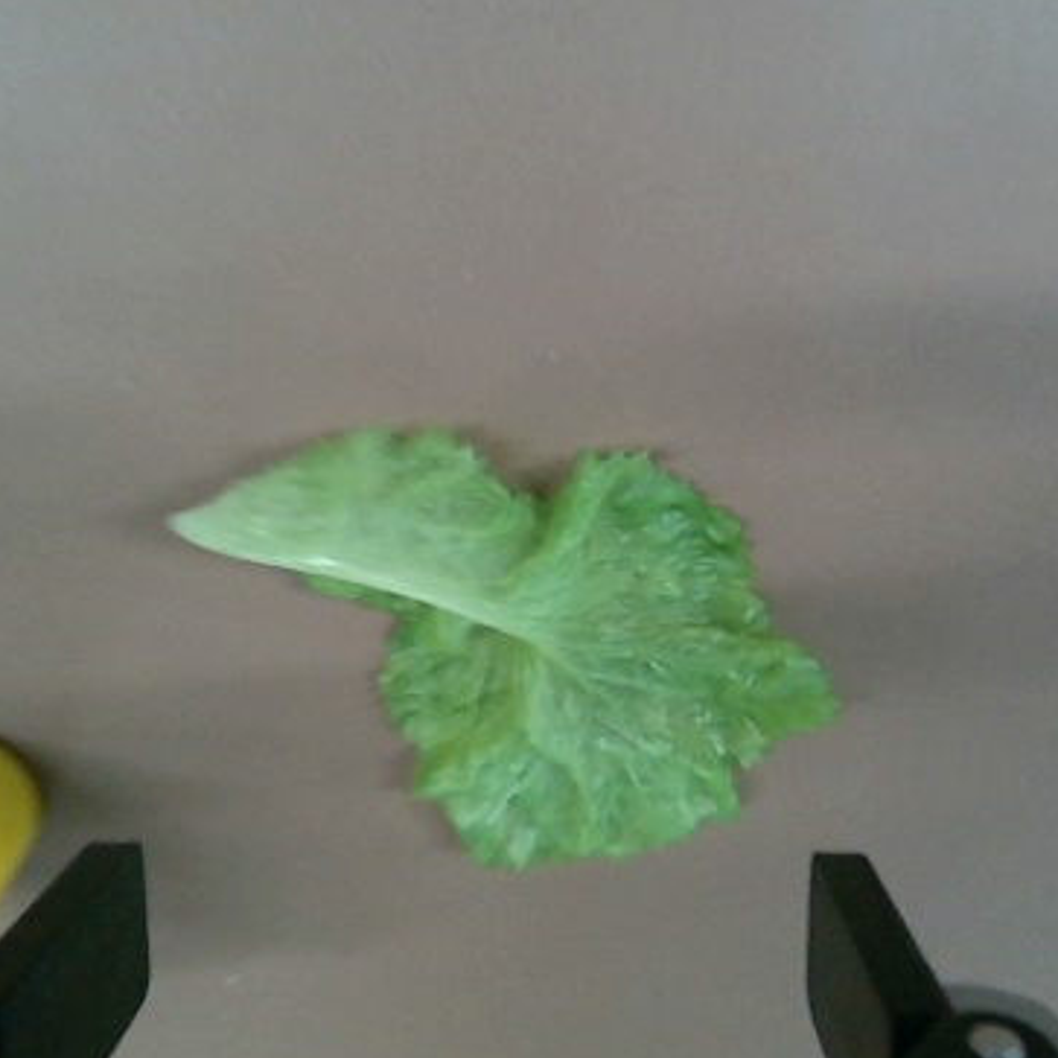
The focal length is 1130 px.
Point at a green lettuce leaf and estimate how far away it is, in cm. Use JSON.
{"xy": [590, 671], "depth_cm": 29.3}
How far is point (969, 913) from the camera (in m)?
0.346
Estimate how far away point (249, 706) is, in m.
0.311
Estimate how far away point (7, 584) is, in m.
0.296
